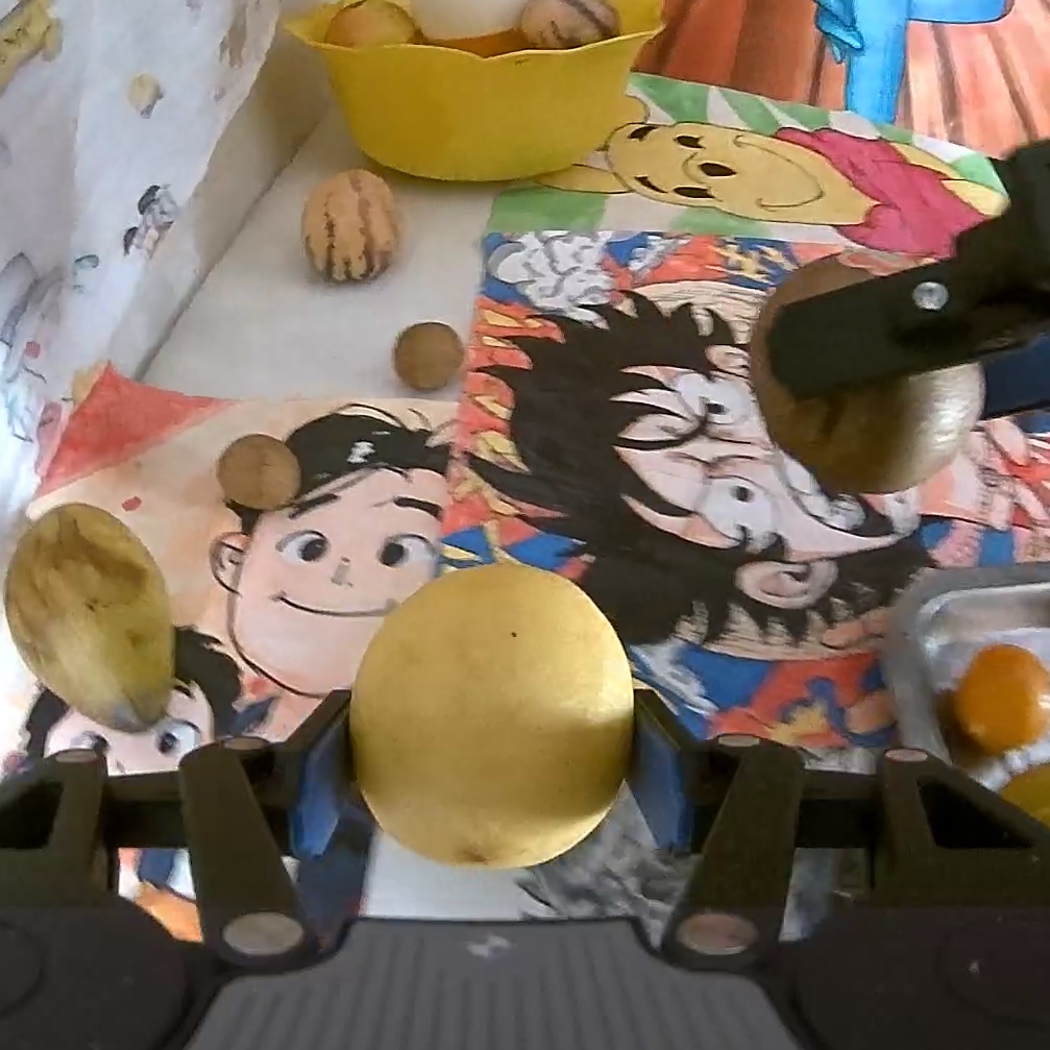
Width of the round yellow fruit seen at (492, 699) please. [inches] 1.9 inches
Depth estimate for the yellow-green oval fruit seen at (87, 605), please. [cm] 18.9 centimeters
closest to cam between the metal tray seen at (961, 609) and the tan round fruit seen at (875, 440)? the tan round fruit
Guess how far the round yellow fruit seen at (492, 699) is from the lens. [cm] 11.9 centimeters
